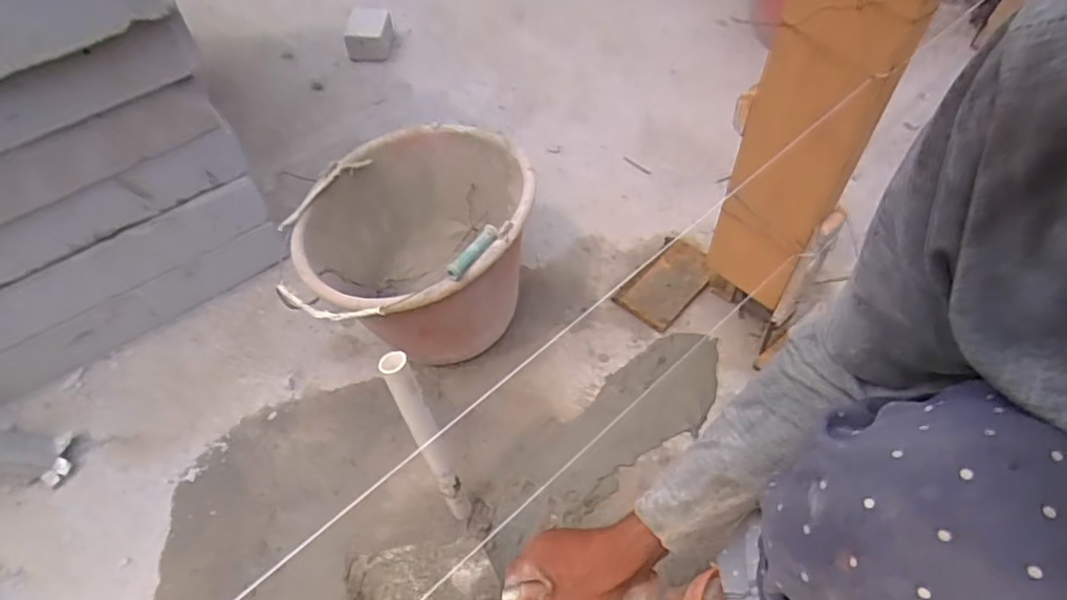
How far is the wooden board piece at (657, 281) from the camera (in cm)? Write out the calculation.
Edges: (700, 247), (635, 317)
Actual size ≈ 13.4 cm
Apparent size = √((700 - 635)² + (317 - 247)²) = 96 px
Focal length ≈ 620 px
Depth = focal length · actual size / apparent size = 620 · 13.4 / 96 = 86.5 cm
